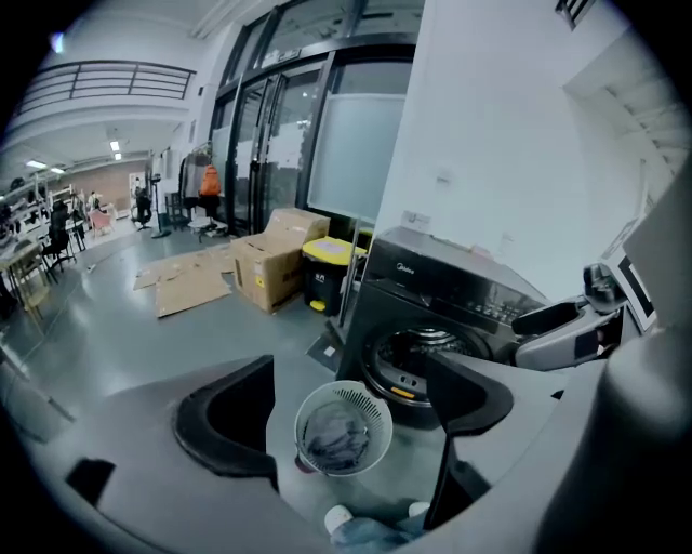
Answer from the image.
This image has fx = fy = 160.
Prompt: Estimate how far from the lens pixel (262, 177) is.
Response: Around 1774 mm.

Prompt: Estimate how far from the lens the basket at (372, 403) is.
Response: Around 574 mm.

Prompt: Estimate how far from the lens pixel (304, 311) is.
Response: Around 1302 mm.

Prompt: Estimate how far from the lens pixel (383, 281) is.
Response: Around 444 mm.

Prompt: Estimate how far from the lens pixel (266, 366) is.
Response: Around 90 mm.

